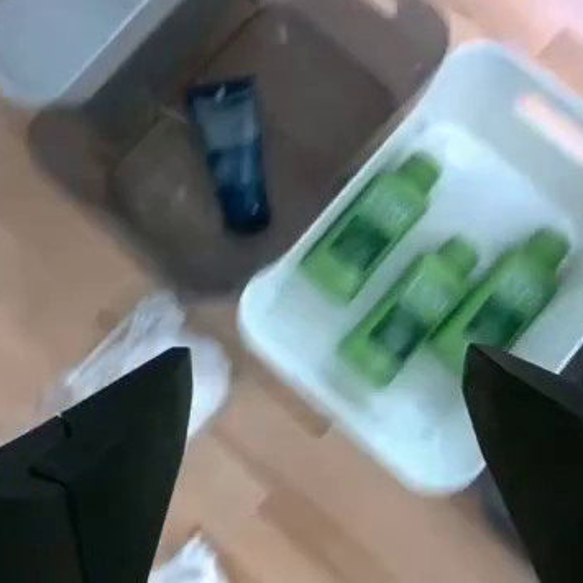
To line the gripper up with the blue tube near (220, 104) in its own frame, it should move 5.5 cm left and 4.3 cm up.
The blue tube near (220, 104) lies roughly 27.1 cm from the fingertips.
